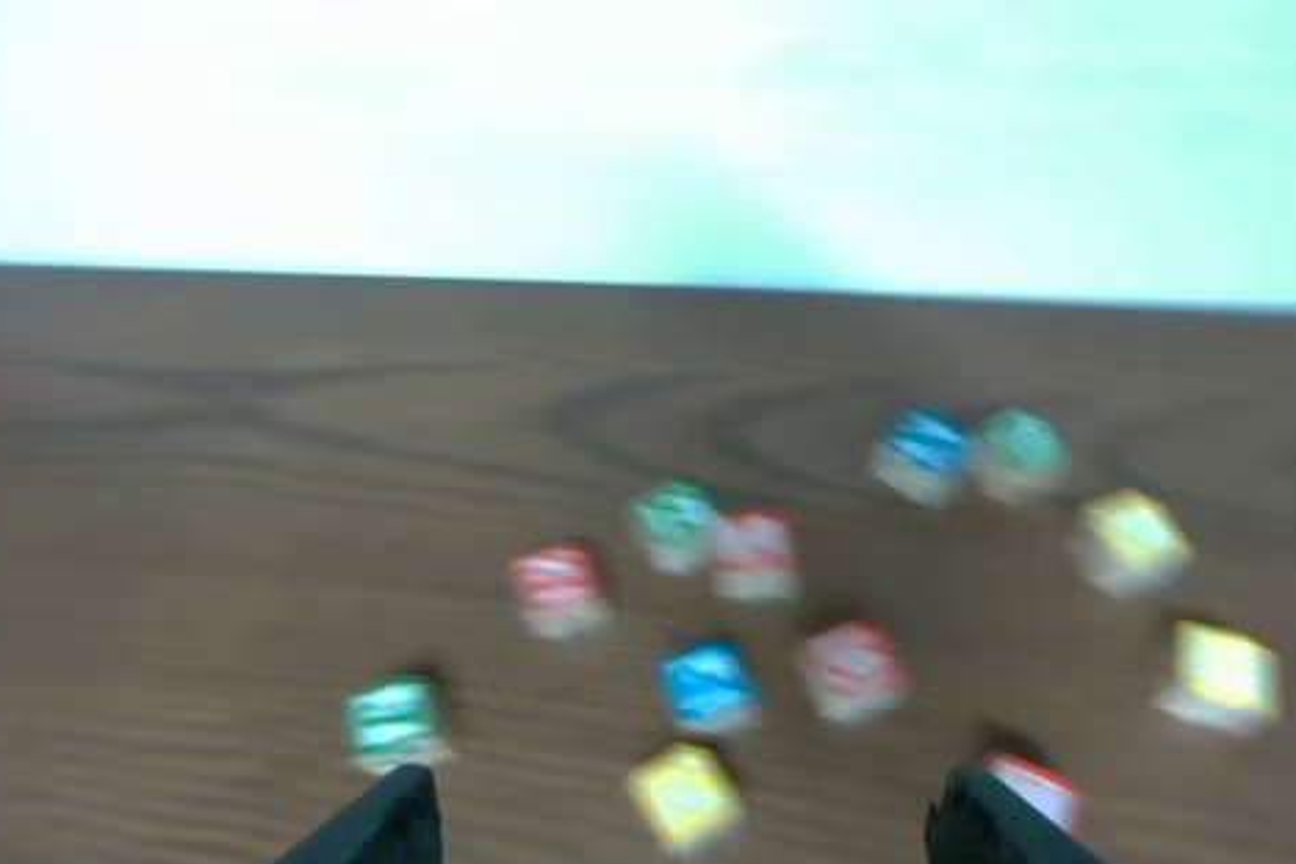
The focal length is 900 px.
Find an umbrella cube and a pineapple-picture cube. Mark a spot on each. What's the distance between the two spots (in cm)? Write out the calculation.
Umbrella cube: at (923, 452), depth ≈ 43.6 cm
Pineapple-picture cube: at (1217, 693), depth ≈ 36.9 cm
Difference in the image plane ≈ 14.7 cm
Depth difference = 43.6 − 36.9 = 6.7 cm
Distance = √(difference in the image plane² + depth difference²) = √(14.7² + 6.7²) = 16.2 cm
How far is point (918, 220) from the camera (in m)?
0.481
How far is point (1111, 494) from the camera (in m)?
0.451
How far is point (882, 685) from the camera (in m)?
0.382
